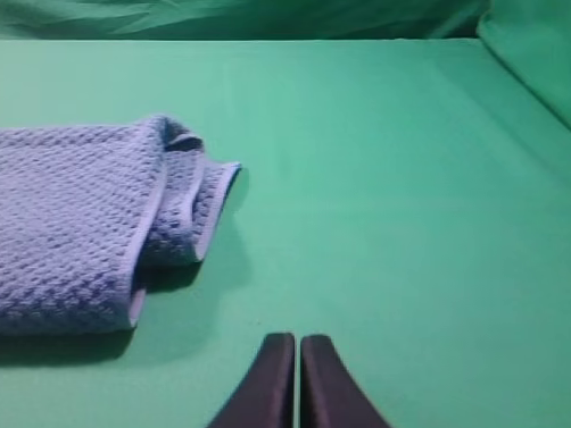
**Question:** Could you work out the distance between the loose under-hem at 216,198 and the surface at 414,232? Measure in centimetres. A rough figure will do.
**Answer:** 14

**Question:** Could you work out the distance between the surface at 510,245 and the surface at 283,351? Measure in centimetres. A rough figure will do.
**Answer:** 29

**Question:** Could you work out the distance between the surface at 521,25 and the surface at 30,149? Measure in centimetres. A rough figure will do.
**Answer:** 48

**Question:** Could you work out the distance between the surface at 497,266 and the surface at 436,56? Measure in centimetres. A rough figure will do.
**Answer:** 35

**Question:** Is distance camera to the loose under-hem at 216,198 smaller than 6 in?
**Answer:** no

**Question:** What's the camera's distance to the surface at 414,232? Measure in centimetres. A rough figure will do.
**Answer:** 37

